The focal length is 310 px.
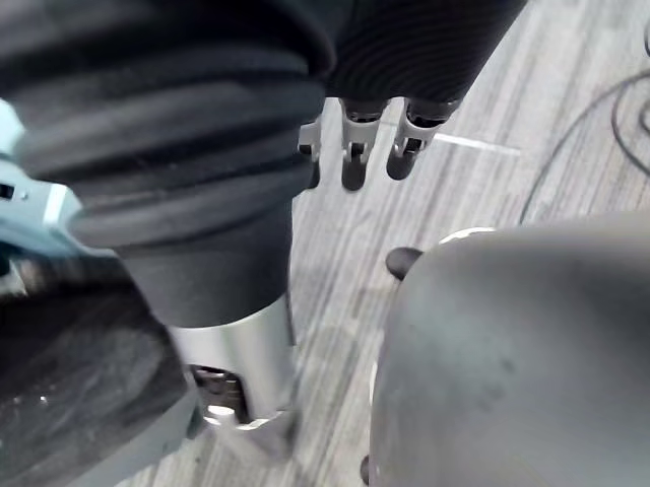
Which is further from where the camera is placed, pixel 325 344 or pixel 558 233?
pixel 325 344

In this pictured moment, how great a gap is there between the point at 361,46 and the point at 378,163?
0.580 m

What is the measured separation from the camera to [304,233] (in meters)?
0.655

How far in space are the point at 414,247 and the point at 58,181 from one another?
58.1 cm

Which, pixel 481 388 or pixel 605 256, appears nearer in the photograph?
pixel 481 388

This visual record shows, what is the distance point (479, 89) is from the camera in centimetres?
56.8

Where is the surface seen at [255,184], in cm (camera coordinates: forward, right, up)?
(5.2, -1.1, 1.2)

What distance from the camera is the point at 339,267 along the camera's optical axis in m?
0.626

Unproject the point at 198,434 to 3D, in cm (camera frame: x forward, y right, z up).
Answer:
(69.2, -27.2, -40.8)

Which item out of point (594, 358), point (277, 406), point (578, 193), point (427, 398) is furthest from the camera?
point (578, 193)

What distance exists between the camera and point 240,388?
2.79 inches

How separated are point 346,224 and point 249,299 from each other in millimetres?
575

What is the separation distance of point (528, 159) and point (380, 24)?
1.977 feet

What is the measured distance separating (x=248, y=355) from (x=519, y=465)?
0.053m

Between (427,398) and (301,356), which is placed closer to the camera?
(427,398)

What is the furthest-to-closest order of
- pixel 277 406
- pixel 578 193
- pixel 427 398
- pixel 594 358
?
pixel 578 193, pixel 427 398, pixel 277 406, pixel 594 358

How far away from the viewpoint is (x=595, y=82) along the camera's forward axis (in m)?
0.509

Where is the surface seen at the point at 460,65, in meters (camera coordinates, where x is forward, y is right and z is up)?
(0.080, 0.037, 0.050)

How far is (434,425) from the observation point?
0.097 m

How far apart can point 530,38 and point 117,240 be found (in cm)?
75.4

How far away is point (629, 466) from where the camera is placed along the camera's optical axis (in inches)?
1.61

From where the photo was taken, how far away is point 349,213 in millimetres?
628

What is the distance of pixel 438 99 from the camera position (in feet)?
0.327
